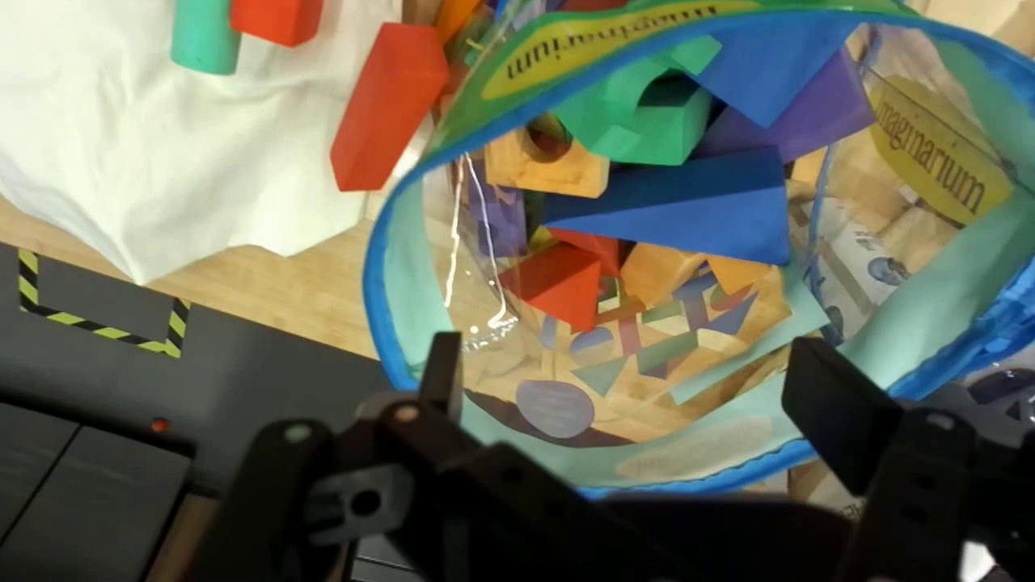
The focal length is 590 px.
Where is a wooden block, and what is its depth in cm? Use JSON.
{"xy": [404, 75], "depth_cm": 35.7}
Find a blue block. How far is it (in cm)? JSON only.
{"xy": [706, 204], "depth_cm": 35.8}
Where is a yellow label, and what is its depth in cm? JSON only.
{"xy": [932, 146], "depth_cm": 32.8}
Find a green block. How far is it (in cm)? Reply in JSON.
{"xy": [206, 41], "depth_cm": 35.0}
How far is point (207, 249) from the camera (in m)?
0.513
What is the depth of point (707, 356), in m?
0.402
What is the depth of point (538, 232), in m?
0.436
